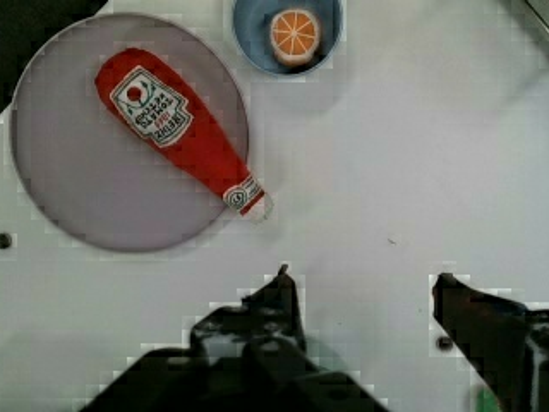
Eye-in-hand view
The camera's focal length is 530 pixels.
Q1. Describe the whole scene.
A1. A pale table is seen from above, with a red ketchup bottle toy lying on a round mauve plate at the upper left. A small blue bowl at the top holds an orange slice toy. The dark fingers of a gripper reach in from the bottom.

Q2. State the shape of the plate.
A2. The plate is round.

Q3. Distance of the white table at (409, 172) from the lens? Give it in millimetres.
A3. 563 millimetres

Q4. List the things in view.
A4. There is a mauve plate, a red ketchup bottle, a blue bowl, an orange slice toy, a black gripper and a pale table.

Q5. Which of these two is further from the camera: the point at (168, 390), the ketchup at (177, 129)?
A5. the ketchup at (177, 129)

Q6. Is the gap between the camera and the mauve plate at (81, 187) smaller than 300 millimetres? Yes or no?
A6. no

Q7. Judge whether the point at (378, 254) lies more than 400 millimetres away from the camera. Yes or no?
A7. yes

